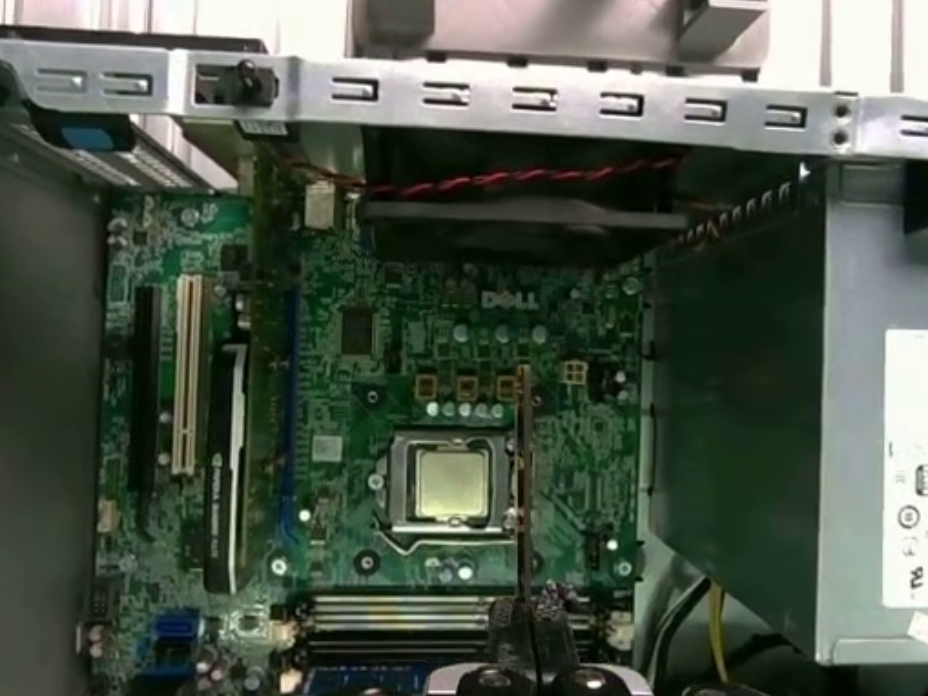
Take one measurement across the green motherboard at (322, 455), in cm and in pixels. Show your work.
Real size ≈ 24.3 cm
Edge pixels: (100, 443), (637, 473)
Apparent size = √((637 - 100)² + (473 - 443)²) = 538 px
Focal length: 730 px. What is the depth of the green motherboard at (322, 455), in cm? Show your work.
Distance = focal length × real size / apparent size = 730 × 24.3 / 538 = 33.0 cm
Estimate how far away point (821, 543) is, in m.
0.199
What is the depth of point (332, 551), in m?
0.327
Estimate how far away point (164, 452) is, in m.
0.312
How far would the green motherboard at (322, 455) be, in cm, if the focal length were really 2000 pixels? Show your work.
Distance = focal length × real size / apparent size = 2000 × 24.3 / 538 = 90.3 cm
